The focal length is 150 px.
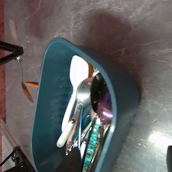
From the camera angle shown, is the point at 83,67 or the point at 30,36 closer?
the point at 83,67

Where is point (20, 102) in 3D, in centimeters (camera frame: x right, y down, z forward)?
(-20.8, 4.8, 57.4)

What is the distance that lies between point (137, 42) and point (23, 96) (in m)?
0.455

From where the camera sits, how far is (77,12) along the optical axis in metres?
0.280

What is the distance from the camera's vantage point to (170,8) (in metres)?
0.143

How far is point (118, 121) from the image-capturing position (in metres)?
0.146

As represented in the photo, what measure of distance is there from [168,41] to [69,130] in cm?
23.8

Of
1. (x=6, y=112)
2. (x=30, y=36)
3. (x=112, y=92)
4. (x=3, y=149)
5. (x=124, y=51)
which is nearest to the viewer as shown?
(x=112, y=92)

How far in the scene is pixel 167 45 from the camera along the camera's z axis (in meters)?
0.152

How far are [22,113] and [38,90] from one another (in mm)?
336

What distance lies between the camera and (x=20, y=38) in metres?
0.525

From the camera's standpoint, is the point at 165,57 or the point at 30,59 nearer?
the point at 165,57

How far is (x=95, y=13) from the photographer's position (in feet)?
0.797

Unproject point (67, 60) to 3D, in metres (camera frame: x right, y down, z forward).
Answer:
(-0.029, -0.041, 0.264)

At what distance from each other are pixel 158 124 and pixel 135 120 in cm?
3.5

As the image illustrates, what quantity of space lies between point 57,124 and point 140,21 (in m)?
0.251

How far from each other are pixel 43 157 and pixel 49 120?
0.231 feet

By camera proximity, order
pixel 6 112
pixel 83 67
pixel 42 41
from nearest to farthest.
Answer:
pixel 83 67
pixel 42 41
pixel 6 112

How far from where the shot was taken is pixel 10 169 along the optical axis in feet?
1.808

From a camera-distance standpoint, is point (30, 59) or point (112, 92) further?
point (30, 59)

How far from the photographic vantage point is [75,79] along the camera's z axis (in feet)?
0.879

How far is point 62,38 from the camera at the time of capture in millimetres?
203

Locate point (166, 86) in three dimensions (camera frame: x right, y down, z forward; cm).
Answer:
(9.7, 0.1, 16.0)
